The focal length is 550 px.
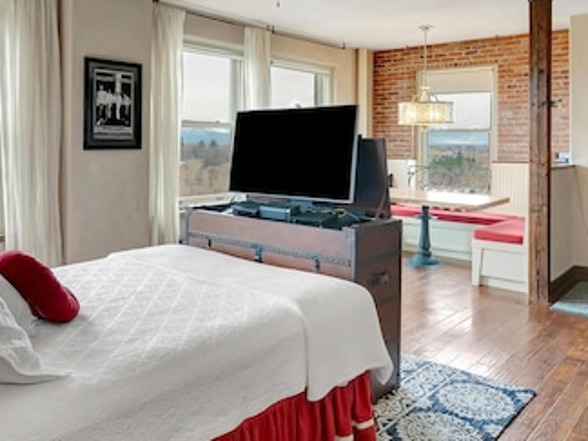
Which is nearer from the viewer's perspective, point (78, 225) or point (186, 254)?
point (186, 254)

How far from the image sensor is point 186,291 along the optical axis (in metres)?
2.27

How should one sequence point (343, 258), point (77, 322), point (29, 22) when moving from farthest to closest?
1. point (29, 22)
2. point (343, 258)
3. point (77, 322)

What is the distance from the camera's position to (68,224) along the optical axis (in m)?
3.98

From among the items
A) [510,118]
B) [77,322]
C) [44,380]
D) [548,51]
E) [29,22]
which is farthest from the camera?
[510,118]

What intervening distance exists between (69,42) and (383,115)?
4.49 meters

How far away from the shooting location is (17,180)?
3719 millimetres

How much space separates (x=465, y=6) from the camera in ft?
15.7

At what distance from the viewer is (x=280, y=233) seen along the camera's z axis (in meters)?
2.81

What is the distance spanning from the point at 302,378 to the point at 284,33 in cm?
463

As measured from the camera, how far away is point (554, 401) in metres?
2.98

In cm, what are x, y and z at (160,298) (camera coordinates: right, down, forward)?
(-53, 30, 219)

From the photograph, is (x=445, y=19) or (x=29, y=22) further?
(x=445, y=19)

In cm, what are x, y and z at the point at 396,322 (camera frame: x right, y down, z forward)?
(52, 51, 291)

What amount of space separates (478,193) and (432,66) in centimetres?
168

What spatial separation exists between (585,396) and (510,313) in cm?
143

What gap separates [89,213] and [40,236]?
377mm

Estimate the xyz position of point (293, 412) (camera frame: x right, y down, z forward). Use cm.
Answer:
(-1, 69, 209)

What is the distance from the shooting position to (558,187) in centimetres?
497

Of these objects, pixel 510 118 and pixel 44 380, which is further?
pixel 510 118

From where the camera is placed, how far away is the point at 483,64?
6442 mm

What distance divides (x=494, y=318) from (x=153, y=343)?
3234 millimetres

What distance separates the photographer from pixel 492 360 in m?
3.53
